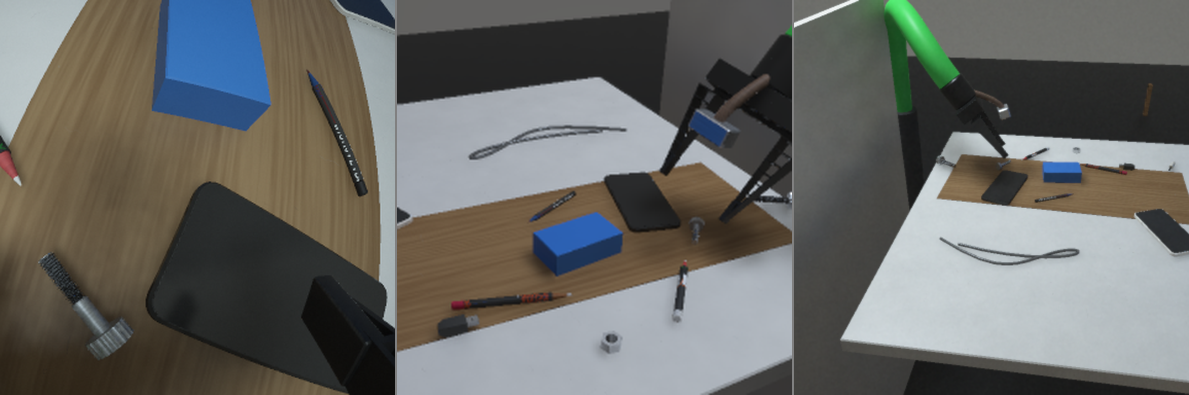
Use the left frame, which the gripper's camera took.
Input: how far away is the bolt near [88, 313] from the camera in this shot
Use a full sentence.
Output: The distance from the camera to the bolt near [88, 313] is 11.1 centimetres.
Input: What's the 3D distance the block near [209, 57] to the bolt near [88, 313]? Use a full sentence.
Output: In the real scene, the block near [209, 57] and the bolt near [88, 313] are separated by 13.0 centimetres, point to point.
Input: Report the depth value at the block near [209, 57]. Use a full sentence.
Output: The distance from the camera to the block near [209, 57] is 15.0 centimetres.
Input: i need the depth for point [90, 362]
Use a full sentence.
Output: From the lens, point [90, 362] is about 11.7 centimetres away.
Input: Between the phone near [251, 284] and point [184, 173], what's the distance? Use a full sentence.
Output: The distance of the phone near [251, 284] from point [184, 173] is about 6.3 centimetres.
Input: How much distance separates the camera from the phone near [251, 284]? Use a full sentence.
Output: Relative to the camera, the phone near [251, 284] sits at a depth of 14.5 centimetres.
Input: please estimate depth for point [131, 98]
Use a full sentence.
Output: The scene depth at point [131, 98] is 16.2 centimetres.
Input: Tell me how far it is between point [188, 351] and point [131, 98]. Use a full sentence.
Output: A string stretched from point [188, 351] to point [131, 98] would measure 13.0 centimetres.
